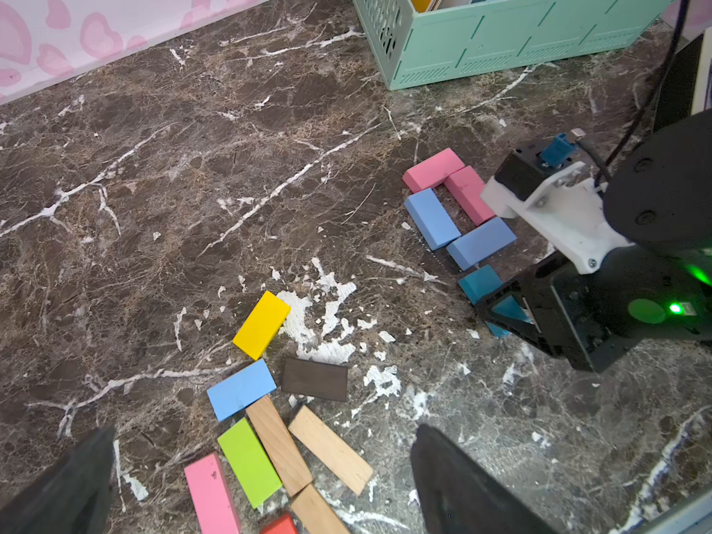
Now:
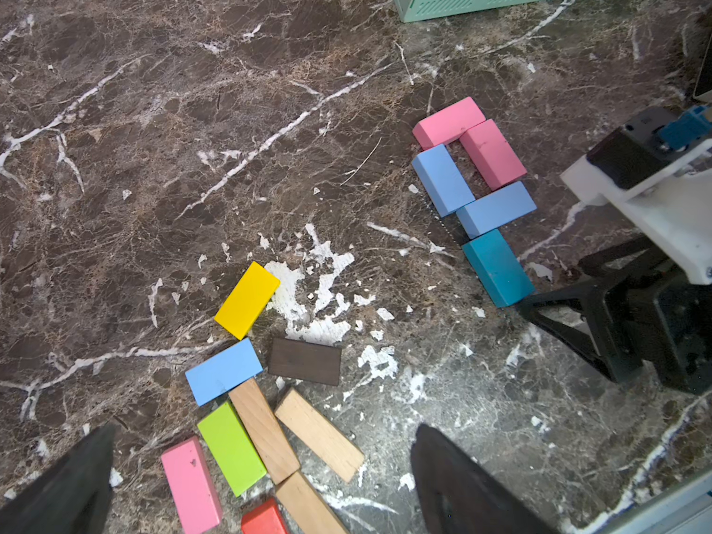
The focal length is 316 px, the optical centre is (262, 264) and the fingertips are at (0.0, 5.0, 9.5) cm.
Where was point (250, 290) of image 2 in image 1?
[263, 316]
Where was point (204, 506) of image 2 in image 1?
[224, 518]
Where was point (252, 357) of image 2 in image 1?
[267, 375]
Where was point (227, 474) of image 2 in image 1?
[246, 488]
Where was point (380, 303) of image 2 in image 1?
[381, 326]
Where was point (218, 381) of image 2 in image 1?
[236, 398]
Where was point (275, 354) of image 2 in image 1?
[288, 373]
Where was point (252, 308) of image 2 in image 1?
[265, 332]
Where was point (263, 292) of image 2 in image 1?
[275, 317]
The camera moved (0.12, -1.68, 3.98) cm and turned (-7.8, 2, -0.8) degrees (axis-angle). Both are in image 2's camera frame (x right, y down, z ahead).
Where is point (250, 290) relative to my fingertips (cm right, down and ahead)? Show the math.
Same point in image 1: (263, 316)
Lens distortion: small, but non-square pixels can throw off triangulation
Depth: about 27.9 cm
Right of the camera: about -1.1 cm
Down from the camera: about 2.1 cm
Offset = (right, down, depth) - fingertips = (-1.1, 2.1, 27.9) - (0.0, 5.0, 9.5) = (-1.1, -2.9, 18.4) cm
Would the fingertips close on that exact spot? no
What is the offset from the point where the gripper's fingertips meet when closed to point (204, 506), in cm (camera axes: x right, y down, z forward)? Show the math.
Same point in image 1: (224, 518)
Lens distortion: small
Corrected for the turn = (224, 518) rotated by (7.8, -2, 0.8) degrees = (214, 454)
Disparity in y = 454 - 506 = -52 px
Pixels from centre = 454 - 264 = 190 px
Depth = (focal length * move down - pixels from centre * move ahead) / disparity = (316 * (-1.68) - 190 * 3.98) / (-52) = (-530.88 - 756.2) / (-52) = -1287.08 / (-52) = 24.8 cm
Right of the camera: about -4.5 cm
Down from the camera: about 17.8 cm
Offset = (right, down, depth) - fingertips = (-4.5, 17.8, 24.8) - (0.0, 5.0, 9.5) = (-4.5, 12.8, 15.3) cm
Would the fingertips close on that exact spot? no
